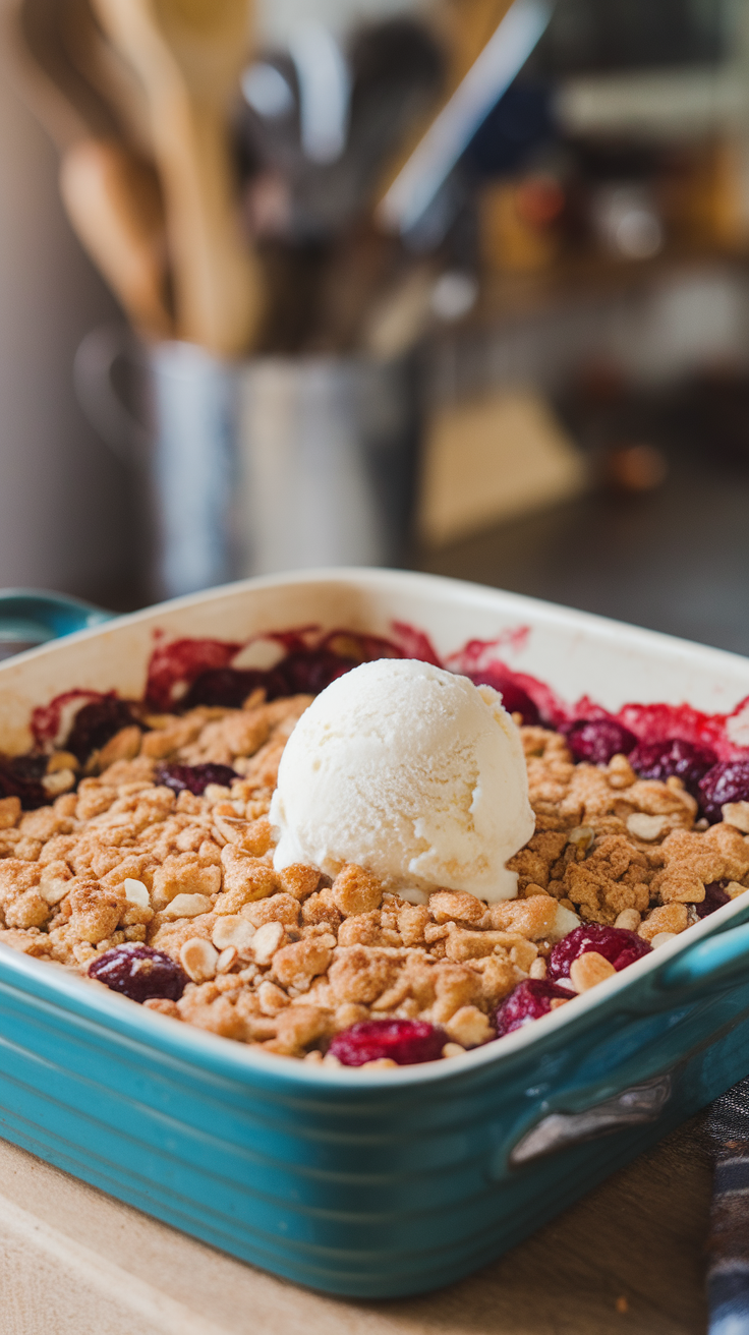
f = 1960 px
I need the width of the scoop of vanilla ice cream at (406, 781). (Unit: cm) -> About 6.0 cm across.
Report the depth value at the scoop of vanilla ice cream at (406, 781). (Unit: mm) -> It's about 454 mm away.
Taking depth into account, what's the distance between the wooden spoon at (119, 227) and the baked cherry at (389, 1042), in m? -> Roughly 0.537 m in a straight line.
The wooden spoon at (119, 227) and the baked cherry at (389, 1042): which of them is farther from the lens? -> The farther one is the wooden spoon.
